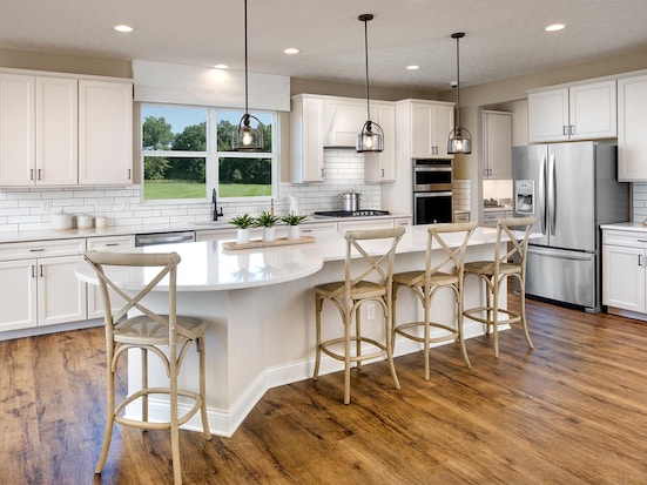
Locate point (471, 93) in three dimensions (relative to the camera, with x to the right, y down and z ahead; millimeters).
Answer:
(2011, -2028, 7395)

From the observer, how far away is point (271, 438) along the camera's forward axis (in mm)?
2796

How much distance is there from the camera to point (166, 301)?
2925 millimetres

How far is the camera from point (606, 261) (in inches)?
214

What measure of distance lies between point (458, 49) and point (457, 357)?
120 inches

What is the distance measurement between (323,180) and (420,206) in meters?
1.32

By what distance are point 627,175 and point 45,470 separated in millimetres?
5524

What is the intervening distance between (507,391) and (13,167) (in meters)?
4.50

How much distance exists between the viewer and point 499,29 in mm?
4742

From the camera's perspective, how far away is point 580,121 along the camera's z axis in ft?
18.9

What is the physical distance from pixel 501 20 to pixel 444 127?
2.73 meters

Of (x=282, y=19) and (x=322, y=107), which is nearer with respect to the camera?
(x=282, y=19)

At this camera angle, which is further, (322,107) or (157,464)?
(322,107)

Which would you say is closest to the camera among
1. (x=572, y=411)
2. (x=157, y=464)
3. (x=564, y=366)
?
(x=157, y=464)

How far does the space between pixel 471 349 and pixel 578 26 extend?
2.90 meters

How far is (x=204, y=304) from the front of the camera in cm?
287

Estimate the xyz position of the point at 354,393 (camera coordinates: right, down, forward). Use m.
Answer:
(0.19, 0.95, 3.40)

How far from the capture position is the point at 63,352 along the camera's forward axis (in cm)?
431

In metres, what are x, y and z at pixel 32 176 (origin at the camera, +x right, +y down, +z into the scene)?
(-2.66, -0.60, 4.92)

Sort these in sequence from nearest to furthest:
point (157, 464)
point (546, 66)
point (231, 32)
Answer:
point (157, 464) < point (231, 32) < point (546, 66)

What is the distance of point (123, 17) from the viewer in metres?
4.15

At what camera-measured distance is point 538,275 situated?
19.5ft

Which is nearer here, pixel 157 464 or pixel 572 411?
pixel 157 464
